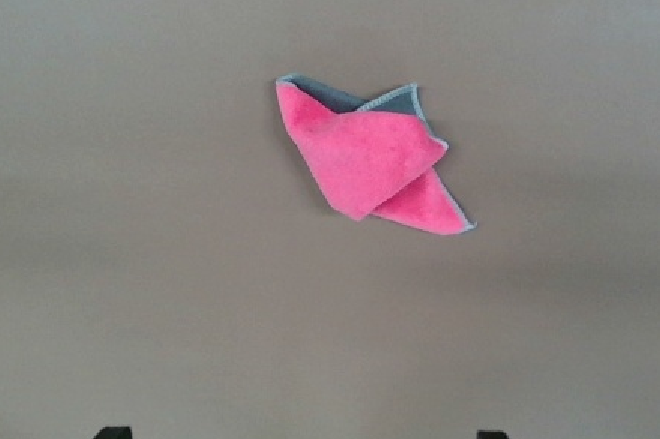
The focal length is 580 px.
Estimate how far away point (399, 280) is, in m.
0.614
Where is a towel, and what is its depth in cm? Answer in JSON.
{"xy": [368, 156], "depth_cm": 52.1}
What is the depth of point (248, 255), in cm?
60.3
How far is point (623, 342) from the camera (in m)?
0.638
